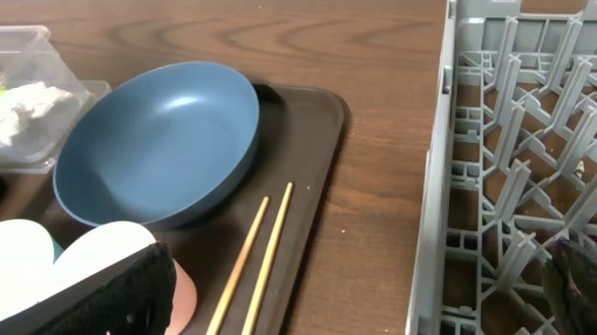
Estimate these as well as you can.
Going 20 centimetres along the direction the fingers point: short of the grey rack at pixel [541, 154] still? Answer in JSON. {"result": true}
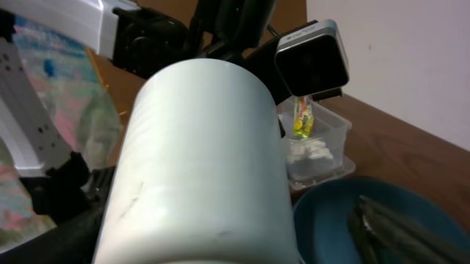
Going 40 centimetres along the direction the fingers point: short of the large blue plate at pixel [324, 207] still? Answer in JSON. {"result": false}
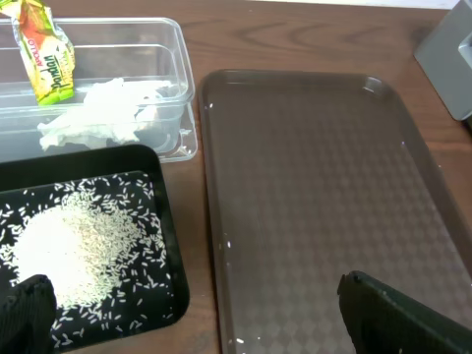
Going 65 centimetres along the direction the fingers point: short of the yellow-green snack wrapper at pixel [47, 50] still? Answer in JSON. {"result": false}
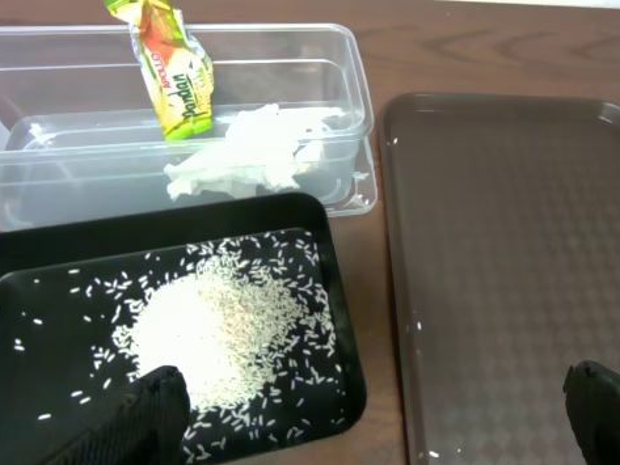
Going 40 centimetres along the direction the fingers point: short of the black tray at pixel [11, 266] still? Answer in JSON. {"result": false}
